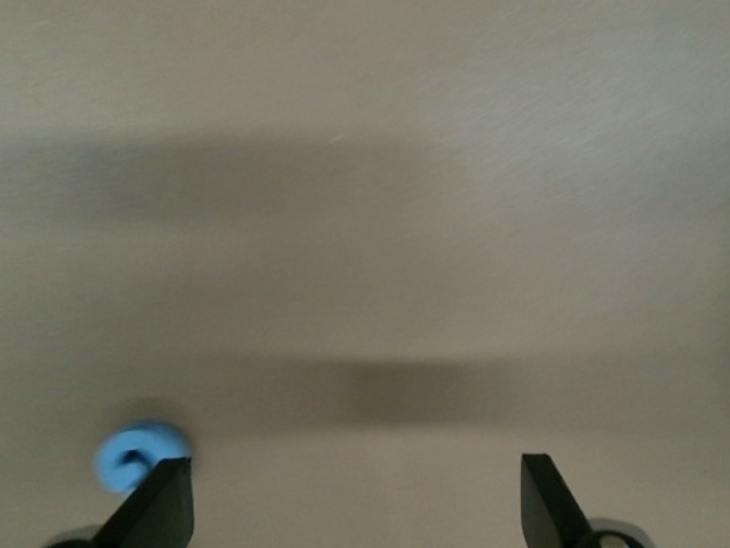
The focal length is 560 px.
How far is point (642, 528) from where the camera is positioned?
0.231 metres

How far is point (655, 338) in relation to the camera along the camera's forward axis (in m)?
0.214

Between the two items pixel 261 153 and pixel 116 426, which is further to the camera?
pixel 116 426

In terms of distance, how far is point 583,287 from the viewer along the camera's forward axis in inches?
8.30

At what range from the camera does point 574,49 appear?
0.634 feet

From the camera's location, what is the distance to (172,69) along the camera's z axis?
19.9 centimetres

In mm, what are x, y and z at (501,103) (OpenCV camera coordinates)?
(49, -62, 198)

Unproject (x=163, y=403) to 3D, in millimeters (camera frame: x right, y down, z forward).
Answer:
(-80, 51, 226)

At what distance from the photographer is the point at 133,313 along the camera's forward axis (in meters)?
0.218

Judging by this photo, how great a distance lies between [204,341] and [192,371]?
0.014 m

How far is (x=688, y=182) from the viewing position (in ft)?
0.660

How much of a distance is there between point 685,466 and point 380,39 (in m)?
0.209

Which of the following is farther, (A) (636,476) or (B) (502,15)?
(A) (636,476)

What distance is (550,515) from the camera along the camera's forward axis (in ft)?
0.385

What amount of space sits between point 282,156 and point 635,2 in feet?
0.451

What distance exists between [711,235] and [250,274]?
6.93 inches

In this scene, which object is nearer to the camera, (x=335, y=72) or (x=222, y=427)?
(x=335, y=72)

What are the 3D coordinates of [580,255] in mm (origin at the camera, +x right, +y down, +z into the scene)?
(82, -7, 208)

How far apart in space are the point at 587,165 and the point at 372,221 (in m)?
0.082

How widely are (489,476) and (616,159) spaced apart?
5.32 inches

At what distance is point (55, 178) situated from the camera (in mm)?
208
